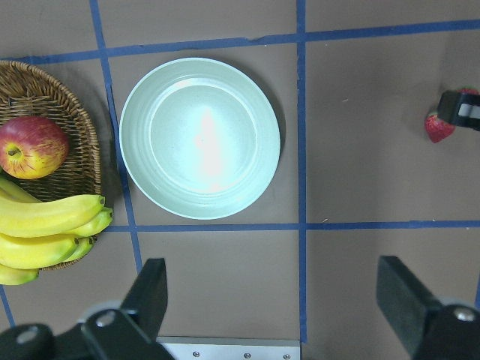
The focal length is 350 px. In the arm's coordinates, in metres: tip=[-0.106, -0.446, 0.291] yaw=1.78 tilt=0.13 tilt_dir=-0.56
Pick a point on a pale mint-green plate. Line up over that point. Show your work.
Pale mint-green plate: at (200, 136)
Spot straight below the gripper: (280, 144)
Offset right in the picture ≈ -0.099 m
Offset up in the picture ≈ 0.008 m
Picture right, in the arm's axes = (cos(yaw), sin(yaw)) = (cos(1.78), sin(1.78)) = (-0.208, 0.978)
Picture up, in the arm's axes = (-sin(yaw), cos(yaw)) = (-0.978, -0.208)
Move = offset right × picture right + offset up × picture up = -0.099 × (-0.208, 0.978) + 0.008 × (-0.978, -0.208) = (0.013, -0.098) m
Goal = tip + move = (-0.106, -0.446) + (0.013, -0.098) = (-0.093, -0.544) m
Distance to move = √(0.013² + (-0.098)²) = 0.099 m
Lined up to begin with (within 0.02 m)? 0.099 ≥ 0.02, so no
